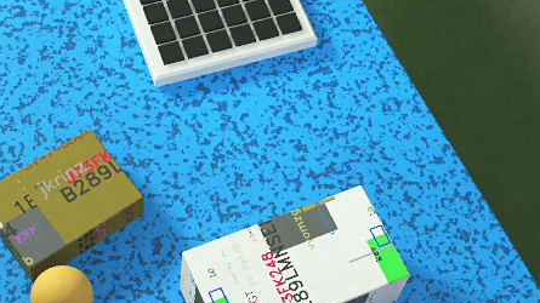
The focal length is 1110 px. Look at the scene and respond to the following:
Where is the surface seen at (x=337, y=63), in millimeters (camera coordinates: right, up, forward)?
(53, 68, 857)

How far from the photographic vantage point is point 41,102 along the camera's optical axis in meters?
0.815

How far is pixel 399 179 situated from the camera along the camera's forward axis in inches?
31.99

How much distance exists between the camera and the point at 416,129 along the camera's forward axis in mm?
835

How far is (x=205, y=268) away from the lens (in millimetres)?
699

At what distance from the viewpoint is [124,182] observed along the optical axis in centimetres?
75.9

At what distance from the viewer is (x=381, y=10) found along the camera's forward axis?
58.69 inches

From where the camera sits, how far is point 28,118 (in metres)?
0.808

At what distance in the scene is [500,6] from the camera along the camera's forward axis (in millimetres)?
1206

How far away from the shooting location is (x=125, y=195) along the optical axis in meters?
0.755
